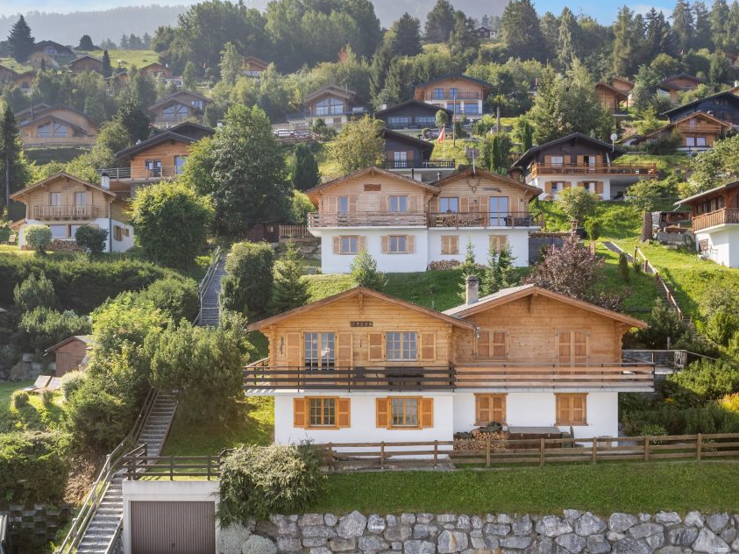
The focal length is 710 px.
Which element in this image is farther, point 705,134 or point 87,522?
point 705,134

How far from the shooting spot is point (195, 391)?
28284 mm

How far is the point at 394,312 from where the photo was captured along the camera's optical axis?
26715 mm

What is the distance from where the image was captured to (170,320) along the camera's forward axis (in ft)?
111

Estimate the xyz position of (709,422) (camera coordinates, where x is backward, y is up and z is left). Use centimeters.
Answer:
(-2587, -526, -1221)

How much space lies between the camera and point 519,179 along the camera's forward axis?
221 feet

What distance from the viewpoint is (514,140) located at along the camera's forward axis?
257 feet

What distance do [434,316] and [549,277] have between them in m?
12.6

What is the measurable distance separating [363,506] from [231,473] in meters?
4.36

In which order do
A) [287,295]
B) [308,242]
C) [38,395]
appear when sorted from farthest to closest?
[308,242], [287,295], [38,395]

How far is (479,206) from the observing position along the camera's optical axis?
4808cm

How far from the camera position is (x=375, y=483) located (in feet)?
76.8

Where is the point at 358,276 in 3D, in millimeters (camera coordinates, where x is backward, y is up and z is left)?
(-40570, 10, 663)

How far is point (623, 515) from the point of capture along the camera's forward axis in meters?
22.3

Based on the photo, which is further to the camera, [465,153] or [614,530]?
[465,153]

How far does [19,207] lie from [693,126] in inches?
2613

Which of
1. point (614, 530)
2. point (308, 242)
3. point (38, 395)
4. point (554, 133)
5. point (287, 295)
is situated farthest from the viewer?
point (554, 133)

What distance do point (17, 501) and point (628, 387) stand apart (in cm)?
2185

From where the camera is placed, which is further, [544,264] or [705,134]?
[705,134]

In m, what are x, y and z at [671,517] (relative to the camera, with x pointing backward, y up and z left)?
(-22.30, -7.52, -9.43)

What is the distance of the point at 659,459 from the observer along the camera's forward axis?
80.8 ft

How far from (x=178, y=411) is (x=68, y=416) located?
429cm

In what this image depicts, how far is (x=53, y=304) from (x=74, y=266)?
403 cm
